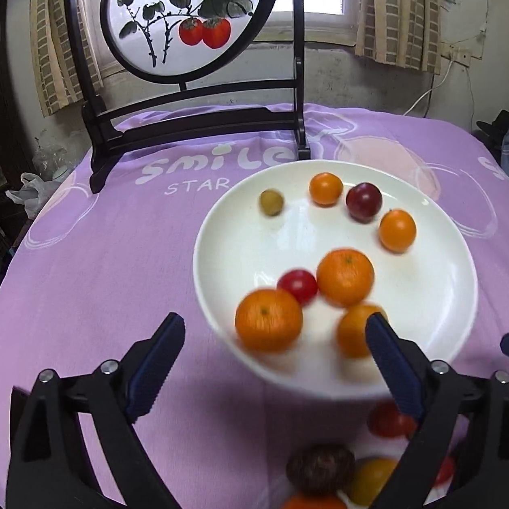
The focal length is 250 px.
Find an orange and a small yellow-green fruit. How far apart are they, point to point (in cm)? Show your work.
Orange: pixel (398, 230), depth: about 20.4 cm
Small yellow-green fruit: pixel (271, 202), depth: about 24.7 cm
Gap across the image: about 11.8 cm
Depth gap = 24.7 - 20.4 = 4.3 cm
Total distance = sqrt(gap across the image^2 + depth gap^2) = sqrt(11.8^2 + 4.3^2) = 12.6 cm
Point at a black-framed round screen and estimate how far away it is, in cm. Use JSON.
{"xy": [193, 117], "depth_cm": 34.0}
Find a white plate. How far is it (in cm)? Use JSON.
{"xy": [432, 315], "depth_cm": 17.8}
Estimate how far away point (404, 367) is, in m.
0.071
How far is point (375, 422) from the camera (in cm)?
12.9
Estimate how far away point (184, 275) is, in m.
0.222
